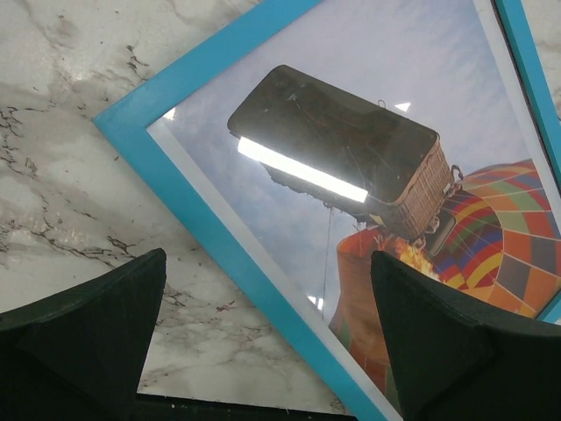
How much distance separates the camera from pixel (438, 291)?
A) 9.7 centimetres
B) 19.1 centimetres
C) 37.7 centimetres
A) 9.7 centimetres
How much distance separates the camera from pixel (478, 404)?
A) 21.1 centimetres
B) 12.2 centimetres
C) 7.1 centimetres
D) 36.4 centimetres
C) 7.1 centimetres
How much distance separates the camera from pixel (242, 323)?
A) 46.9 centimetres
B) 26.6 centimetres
B) 26.6 centimetres
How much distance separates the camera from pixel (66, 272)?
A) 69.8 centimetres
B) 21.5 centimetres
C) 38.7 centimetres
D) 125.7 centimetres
B) 21.5 centimetres
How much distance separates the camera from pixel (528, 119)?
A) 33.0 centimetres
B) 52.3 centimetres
A) 33.0 centimetres
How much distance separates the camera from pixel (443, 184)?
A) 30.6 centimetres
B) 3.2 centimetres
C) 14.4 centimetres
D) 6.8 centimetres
A) 30.6 centimetres
